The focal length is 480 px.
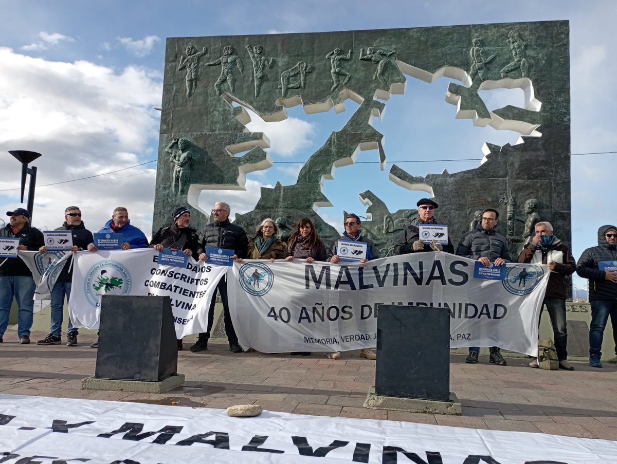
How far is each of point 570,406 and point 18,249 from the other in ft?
24.2

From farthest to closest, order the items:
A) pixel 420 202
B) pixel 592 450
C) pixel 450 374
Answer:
pixel 420 202 > pixel 450 374 > pixel 592 450

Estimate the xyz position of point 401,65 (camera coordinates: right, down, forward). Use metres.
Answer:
(1.86, -3.35, 9.72)

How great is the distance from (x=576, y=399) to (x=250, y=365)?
343 centimetres

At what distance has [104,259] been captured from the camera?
23.0 ft

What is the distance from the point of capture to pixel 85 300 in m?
6.95

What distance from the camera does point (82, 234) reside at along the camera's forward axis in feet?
23.8

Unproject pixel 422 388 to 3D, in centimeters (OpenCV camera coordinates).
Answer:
(90, 125, 385)

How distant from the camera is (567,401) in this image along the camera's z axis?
4.40m

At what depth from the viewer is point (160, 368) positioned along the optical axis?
4.23 metres

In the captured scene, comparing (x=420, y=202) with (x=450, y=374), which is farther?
(x=420, y=202)

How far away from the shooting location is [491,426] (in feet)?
11.4

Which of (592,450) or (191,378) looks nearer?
(592,450)

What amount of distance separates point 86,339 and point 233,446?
5.96 m

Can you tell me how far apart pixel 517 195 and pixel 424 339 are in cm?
592

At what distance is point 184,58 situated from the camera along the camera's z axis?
10.6m

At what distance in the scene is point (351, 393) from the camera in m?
4.40

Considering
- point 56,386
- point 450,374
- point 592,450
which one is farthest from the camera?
point 450,374

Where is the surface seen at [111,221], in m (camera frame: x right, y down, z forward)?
(-2.96, -0.15, 7.29)

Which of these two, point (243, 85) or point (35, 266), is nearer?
point (35, 266)

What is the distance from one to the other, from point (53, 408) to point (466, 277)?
16.1ft

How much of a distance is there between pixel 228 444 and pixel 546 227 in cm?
541

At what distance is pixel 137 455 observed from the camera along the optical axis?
8.66ft
